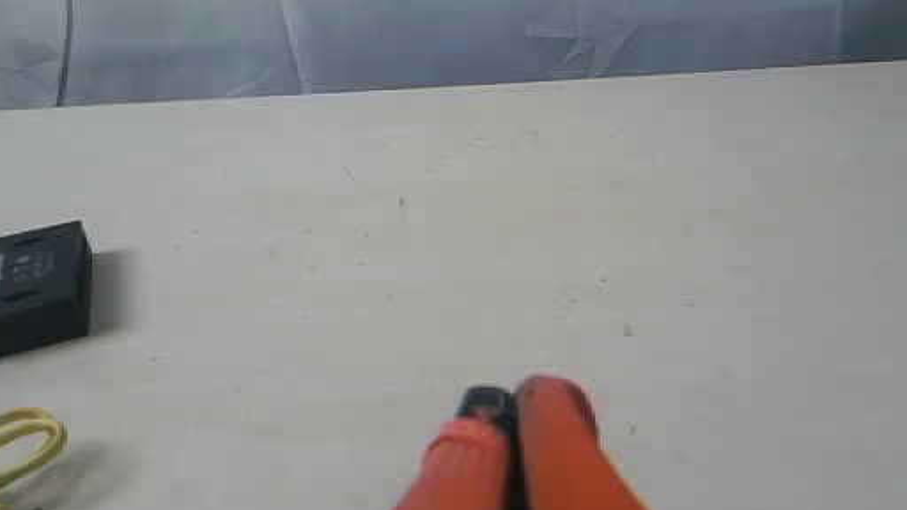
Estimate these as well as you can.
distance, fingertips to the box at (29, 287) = 41 centimetres.
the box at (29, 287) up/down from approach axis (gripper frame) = 12 centimetres down.
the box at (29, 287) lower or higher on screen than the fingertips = Higher.
